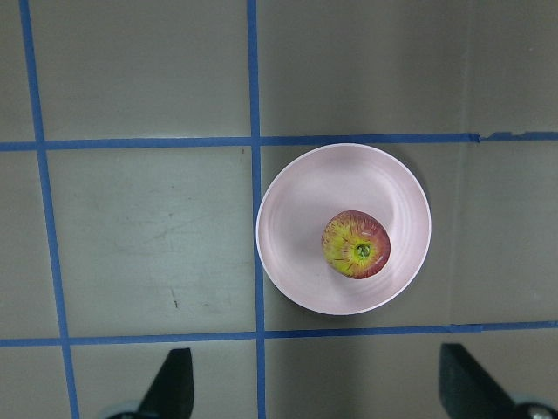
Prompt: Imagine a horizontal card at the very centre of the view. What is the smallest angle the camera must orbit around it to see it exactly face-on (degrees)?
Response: 11

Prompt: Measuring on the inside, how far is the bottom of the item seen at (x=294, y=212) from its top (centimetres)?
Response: 1.8

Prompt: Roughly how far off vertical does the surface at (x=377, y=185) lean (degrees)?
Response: 83

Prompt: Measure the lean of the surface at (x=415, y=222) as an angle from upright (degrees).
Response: 59

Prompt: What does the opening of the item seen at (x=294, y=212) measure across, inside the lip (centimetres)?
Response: 19.2

